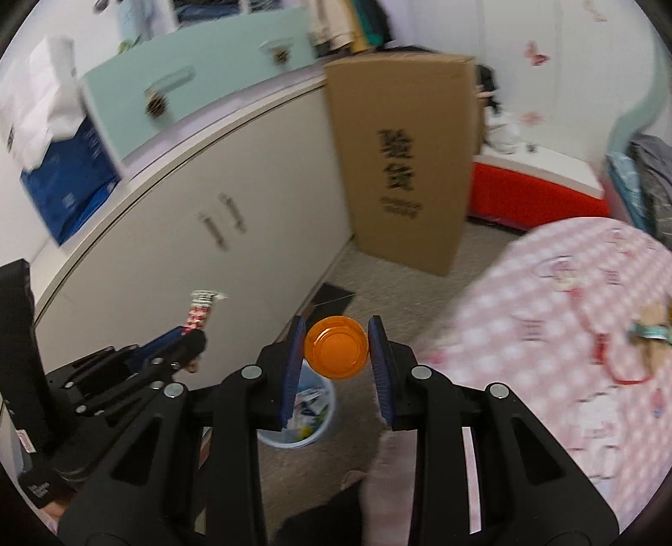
Input: Depth-wise, the point at <140, 327> or the point at <306, 448>: which comes first? Reply in plain English.
Output: I'd say the point at <140, 327>.
Input: Please estimate how far the point at <275, 61> lies from the point at <122, 175>. (in millimeters) No need to be exact. Reply in plain English.
Output: 549 millimeters or so.
Input: Find the distance between the point at <370, 287> and the camera. (in millimeters) No need to be exact. Reply in plain English.
Output: Roughly 1077 millimeters.
Input: From the viewpoint of this shot, is the point at <441, 183> under 1000 millimeters away?
Output: yep
Input: camera distance: the point at <122, 175> less than the point at <345, 268>?
Output: yep
Input: the depth at the point at <275, 61>, in millimeters? No need to be exact. Reply in plain English.
Output: 585 millimeters from the camera.
